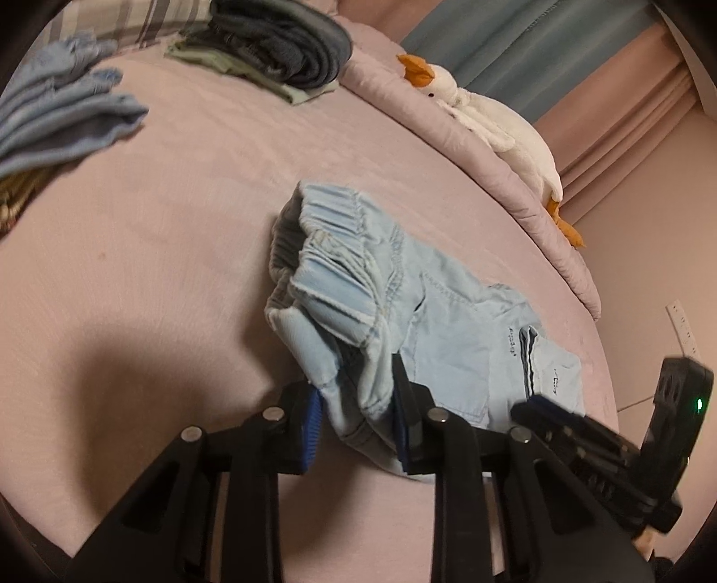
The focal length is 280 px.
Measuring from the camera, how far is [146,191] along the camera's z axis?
11.6 cm

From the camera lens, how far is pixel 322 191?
132 mm

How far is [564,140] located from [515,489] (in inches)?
63.42

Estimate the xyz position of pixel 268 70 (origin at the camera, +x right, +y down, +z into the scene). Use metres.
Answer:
(-0.098, -0.246, 0.218)

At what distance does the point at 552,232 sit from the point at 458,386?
0.685 metres

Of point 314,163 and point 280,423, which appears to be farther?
point 314,163

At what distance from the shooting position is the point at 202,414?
9.0 cm

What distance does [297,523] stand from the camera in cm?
8.7

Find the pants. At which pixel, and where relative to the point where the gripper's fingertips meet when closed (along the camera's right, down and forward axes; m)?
(340, 287), offset (-0.005, -0.037, -0.033)

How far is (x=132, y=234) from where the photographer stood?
103 mm

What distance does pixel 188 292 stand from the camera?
0.362ft

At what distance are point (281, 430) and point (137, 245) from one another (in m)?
0.112

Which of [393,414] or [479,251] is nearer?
[393,414]

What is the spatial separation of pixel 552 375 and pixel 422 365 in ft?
0.695

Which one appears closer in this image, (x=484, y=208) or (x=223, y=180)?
(x=223, y=180)

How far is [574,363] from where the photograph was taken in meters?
0.292

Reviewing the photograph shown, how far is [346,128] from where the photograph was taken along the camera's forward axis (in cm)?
28.9

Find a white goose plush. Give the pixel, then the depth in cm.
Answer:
(484,117), 57.8 cm

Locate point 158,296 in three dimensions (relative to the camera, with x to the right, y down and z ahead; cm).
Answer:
(-8.9, 0.2, 10.0)
